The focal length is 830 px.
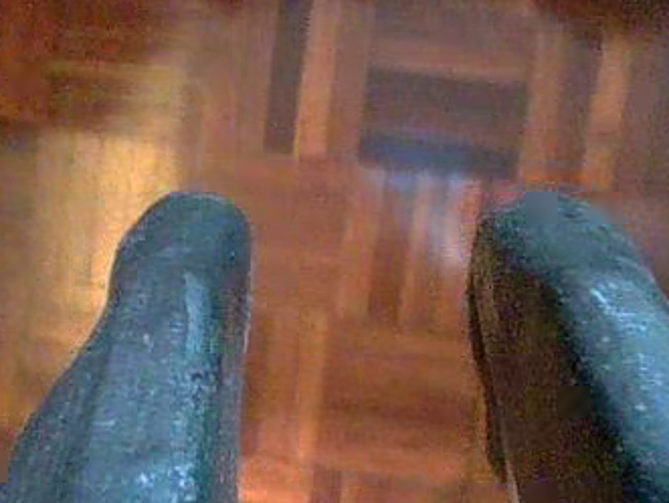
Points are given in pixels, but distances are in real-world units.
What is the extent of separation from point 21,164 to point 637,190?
50.9 cm

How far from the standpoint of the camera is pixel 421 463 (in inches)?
27.58

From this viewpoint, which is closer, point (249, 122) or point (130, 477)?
point (130, 477)

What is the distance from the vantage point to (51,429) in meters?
0.06

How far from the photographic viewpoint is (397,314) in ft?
2.24

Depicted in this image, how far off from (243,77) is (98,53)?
122 millimetres

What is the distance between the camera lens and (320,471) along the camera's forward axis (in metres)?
0.70

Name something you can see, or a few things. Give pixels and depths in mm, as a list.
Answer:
- dark parquet wood floor (340, 112): 660 mm

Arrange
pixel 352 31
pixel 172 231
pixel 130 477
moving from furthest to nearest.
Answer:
pixel 352 31 > pixel 172 231 > pixel 130 477

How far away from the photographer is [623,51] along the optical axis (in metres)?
0.66

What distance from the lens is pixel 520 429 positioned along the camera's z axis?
0.289 ft

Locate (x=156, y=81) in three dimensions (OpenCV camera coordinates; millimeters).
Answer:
(-147, -140, 655)

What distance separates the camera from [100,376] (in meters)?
0.06

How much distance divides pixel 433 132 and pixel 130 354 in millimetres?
614

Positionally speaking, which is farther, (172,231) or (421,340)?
(421,340)

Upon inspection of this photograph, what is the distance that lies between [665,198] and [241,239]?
64.6 cm

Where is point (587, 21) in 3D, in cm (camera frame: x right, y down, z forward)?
(20.4, -18.7, 65.2)

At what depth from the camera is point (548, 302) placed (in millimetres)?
76
